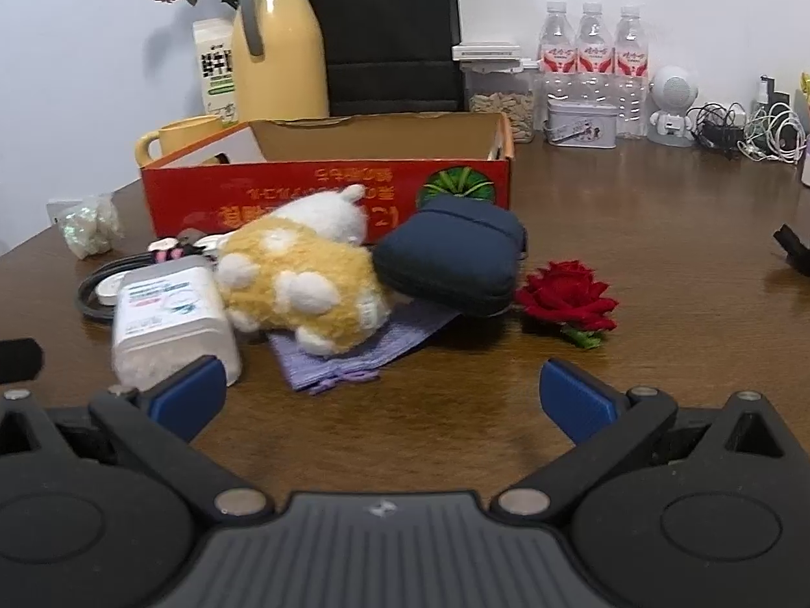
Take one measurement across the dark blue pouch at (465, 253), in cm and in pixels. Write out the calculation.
True size ≈ 6.7 cm
Edges: (392, 230), (520, 272)
Size in the image = √((520 − 392)² + (272 − 230)²) = 135 px
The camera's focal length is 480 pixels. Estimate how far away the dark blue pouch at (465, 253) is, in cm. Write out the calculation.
Depth = focal length × true size ÷ size in the image = 480 × 6.7 ÷ 135 = 23.8 cm
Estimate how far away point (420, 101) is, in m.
0.727
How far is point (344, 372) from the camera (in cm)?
23.7
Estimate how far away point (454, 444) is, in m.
0.195
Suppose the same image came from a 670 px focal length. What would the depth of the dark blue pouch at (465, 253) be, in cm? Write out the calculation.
Depth = focal length × true size ÷ size in the image = 670 × 6.7 ÷ 135 = 33.3 cm
